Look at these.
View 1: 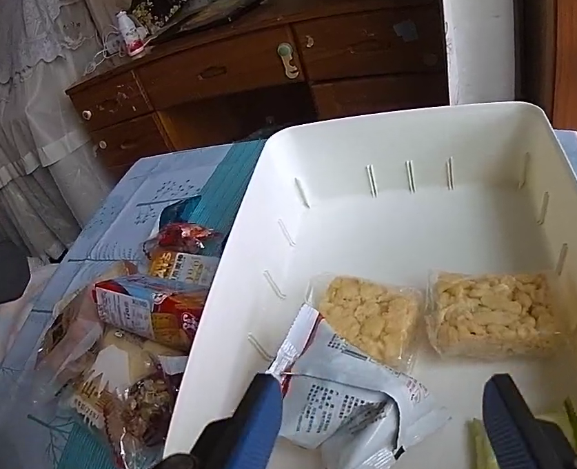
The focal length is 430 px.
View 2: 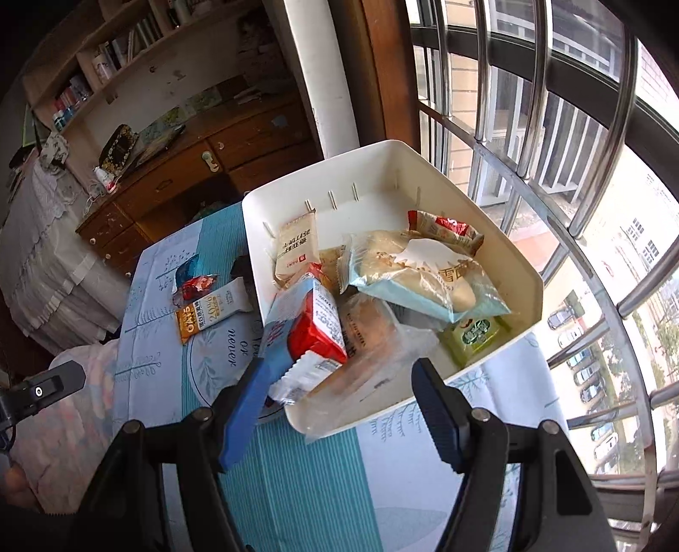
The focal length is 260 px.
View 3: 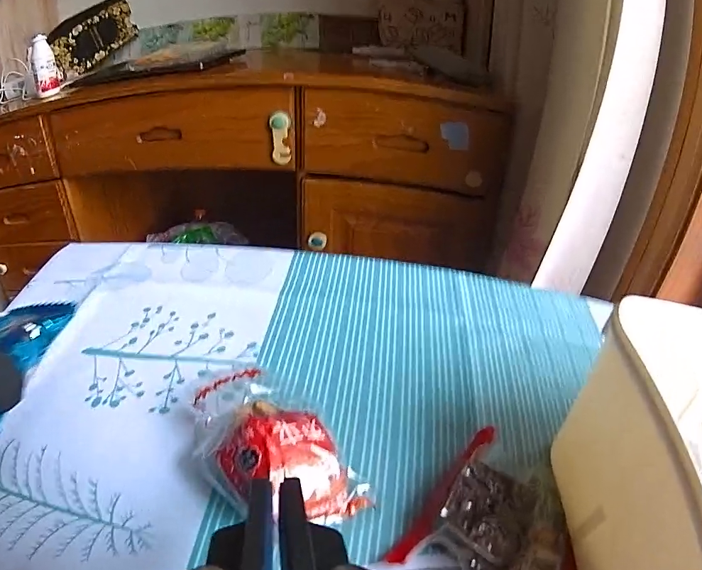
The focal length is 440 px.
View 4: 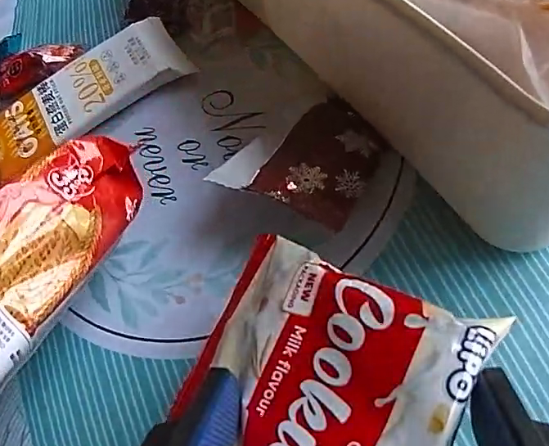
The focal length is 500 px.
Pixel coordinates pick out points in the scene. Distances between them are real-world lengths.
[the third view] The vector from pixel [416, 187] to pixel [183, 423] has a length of 62 cm.
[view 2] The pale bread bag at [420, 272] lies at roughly 20 cm from the camera.
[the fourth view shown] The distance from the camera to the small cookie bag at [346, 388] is 11 cm.
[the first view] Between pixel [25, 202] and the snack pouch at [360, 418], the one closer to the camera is the snack pouch at [360, 418].
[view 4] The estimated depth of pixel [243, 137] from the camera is 24 cm.
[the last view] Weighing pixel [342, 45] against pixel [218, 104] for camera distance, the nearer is pixel [342, 45].
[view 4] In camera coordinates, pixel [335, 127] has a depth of 21 cm.
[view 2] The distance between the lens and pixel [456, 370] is 24 cm.
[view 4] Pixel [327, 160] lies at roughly 20 cm from the camera.
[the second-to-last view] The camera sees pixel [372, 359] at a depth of 24 cm.
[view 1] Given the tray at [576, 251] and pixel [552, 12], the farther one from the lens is pixel [552, 12].
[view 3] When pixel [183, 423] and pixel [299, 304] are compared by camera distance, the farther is pixel [299, 304].
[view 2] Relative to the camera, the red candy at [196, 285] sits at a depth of 34 cm.
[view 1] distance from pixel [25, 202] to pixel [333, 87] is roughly 139 cm
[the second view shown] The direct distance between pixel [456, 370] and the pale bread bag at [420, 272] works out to 12 cm.
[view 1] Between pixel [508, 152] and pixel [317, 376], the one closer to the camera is pixel [317, 376].
